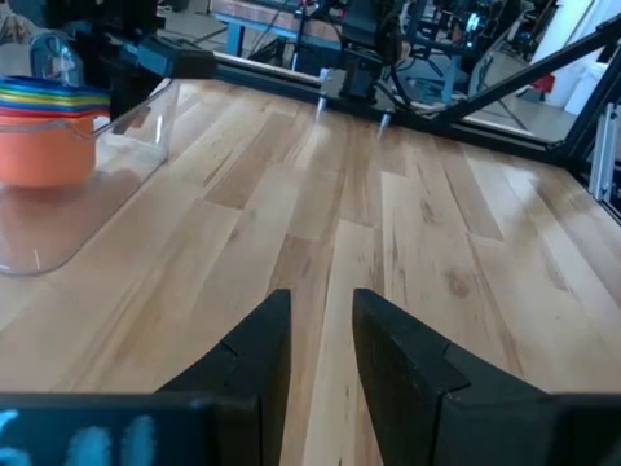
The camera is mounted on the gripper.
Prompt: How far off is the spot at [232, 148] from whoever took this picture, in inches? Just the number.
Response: 19.4

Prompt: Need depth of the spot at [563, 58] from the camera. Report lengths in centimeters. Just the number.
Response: 63.6

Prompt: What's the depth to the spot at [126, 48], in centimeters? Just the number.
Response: 31.9

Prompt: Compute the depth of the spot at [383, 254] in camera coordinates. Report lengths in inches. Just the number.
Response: 14.9

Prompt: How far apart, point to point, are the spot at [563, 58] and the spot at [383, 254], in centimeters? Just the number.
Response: 48.8

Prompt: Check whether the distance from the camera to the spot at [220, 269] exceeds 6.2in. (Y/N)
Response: Y

